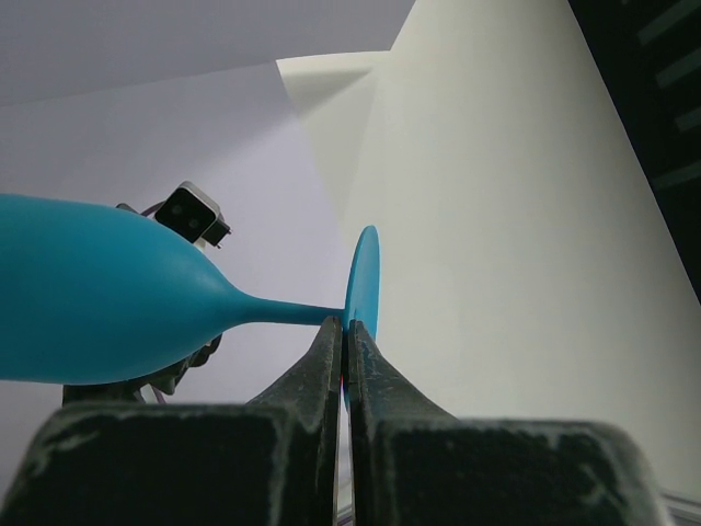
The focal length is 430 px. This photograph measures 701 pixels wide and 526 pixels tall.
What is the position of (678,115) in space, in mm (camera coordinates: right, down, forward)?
(1339, -611, 1722)

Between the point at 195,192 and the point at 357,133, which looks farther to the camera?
the point at 357,133

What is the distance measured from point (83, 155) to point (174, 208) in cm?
68.7

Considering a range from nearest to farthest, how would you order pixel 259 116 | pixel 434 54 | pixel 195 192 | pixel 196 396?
pixel 195 192 < pixel 196 396 < pixel 259 116 < pixel 434 54

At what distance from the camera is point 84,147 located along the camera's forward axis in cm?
89.3

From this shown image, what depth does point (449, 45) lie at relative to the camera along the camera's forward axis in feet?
4.437

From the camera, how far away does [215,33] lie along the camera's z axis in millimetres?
917

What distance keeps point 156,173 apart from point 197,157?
9.6 centimetres

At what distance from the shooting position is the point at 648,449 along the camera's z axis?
3.826 ft

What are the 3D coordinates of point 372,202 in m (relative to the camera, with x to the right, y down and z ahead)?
(0.060, -0.163, 1.099)

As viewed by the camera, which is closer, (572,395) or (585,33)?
(572,395)

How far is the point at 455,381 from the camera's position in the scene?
1031mm

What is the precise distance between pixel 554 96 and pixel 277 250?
3.708 feet

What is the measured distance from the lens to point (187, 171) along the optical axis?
0.939 m

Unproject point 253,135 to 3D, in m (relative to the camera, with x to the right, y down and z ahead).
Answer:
(-0.227, -0.309, 1.011)

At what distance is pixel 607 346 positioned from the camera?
1224mm

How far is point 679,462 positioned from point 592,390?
1.135ft

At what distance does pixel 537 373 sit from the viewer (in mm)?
1113

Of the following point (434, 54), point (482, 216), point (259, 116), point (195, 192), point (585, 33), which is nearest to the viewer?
point (195, 192)

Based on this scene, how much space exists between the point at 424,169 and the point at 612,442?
1198mm

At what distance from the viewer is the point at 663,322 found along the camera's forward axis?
1.328 m

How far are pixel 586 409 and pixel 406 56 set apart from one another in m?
1.125
